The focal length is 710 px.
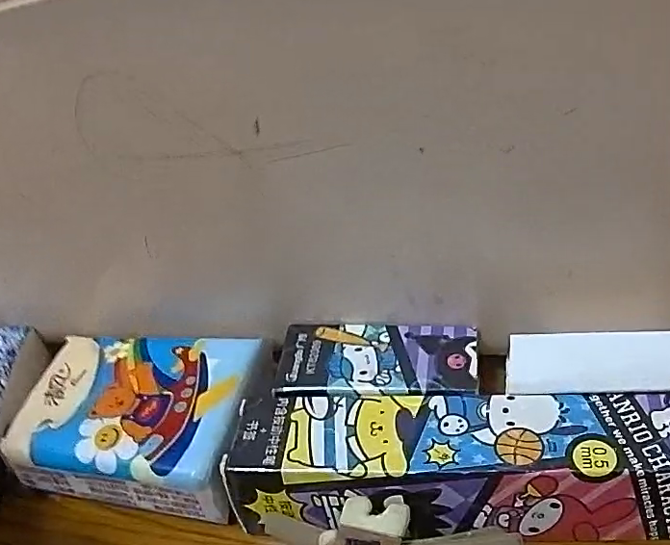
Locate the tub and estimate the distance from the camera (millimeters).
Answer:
(355, 125), 149 millimeters

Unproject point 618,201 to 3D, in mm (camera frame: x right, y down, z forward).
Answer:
(62, -17, 151)

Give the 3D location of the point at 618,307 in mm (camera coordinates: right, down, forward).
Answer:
(71, 8, 171)

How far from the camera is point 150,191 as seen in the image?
169 millimetres

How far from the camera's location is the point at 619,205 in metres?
0.152

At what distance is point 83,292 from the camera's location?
0.651 feet

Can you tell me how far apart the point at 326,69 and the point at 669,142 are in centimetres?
7.2

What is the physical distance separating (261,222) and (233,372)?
0.128 feet

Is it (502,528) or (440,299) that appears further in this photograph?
(440,299)

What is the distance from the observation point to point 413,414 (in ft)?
0.524

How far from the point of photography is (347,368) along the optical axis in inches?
6.90

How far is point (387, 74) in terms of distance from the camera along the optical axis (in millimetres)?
140

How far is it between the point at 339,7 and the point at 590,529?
12.3 centimetres

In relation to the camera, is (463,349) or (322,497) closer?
(322,497)

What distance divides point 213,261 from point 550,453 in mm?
94

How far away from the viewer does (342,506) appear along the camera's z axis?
15.3 centimetres

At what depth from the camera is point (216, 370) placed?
0.597 feet

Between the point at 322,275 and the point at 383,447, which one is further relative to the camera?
the point at 322,275
